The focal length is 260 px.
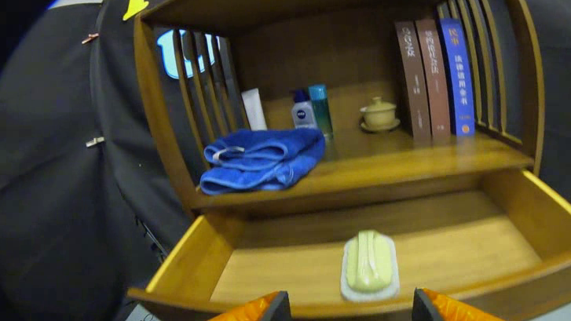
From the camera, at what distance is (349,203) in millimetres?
455

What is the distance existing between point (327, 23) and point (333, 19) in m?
0.021

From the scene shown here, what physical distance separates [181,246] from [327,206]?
0.902 feet

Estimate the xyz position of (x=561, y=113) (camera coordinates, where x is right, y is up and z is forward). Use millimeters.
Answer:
(899, 245, 473)

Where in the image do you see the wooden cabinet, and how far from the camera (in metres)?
[524, 48], 0.196 metres

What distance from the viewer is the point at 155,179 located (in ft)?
3.948

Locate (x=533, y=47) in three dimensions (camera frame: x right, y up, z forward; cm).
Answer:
(28.8, 18.9, 17.7)

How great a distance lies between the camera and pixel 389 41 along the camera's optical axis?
1.717 ft

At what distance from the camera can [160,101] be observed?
0.355 m

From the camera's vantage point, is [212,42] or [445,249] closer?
[445,249]

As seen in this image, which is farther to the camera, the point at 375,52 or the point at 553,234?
the point at 375,52

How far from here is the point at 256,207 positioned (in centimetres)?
49.2

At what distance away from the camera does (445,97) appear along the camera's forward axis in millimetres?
399

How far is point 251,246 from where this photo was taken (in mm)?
426

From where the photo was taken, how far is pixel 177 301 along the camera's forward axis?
19.4 centimetres

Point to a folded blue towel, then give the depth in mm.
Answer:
(263, 160), 395 mm

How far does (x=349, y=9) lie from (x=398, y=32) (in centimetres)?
21.8

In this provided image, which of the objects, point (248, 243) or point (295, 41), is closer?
point (248, 243)

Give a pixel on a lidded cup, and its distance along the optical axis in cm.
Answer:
(379,113), 50.4 cm

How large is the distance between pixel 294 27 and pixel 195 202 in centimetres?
50.8
